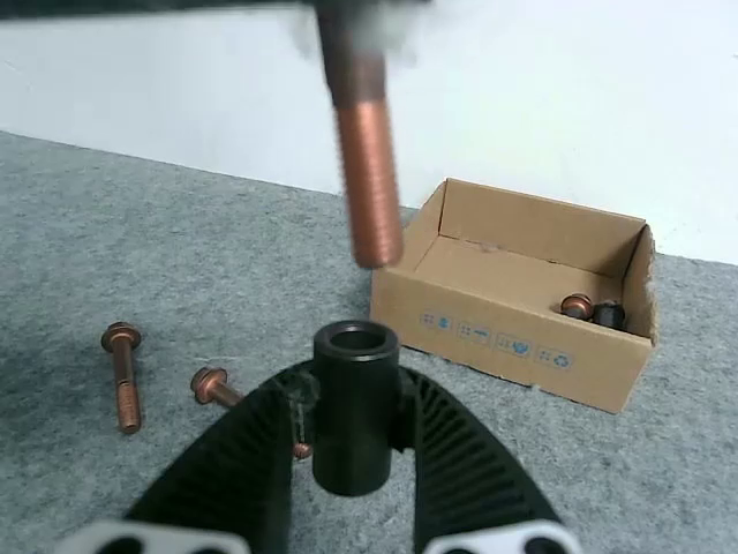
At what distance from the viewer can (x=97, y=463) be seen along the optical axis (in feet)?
0.79

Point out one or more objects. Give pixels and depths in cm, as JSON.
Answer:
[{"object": "black sleeve", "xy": [354, 416], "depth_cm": 10.9}]

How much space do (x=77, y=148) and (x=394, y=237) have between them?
0.60 m

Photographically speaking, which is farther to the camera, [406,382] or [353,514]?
[353,514]

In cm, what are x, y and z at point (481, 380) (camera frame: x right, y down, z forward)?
(5.7, 6.0, 30.1)

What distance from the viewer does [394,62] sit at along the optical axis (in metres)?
0.42

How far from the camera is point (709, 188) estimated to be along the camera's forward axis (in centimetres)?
40.4

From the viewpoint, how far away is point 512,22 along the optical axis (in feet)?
1.27

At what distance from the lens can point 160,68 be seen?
489 millimetres

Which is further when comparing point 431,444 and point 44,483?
point 44,483

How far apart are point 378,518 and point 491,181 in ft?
1.02

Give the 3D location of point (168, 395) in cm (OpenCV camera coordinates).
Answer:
(-11.4, 6.3, 27.9)

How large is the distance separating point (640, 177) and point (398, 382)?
1.234 feet

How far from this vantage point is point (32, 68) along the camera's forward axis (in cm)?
53.5

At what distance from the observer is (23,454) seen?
24.4 cm

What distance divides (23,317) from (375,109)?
0.34 m

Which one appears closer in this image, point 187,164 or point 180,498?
point 180,498

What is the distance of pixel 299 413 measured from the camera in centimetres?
10.7
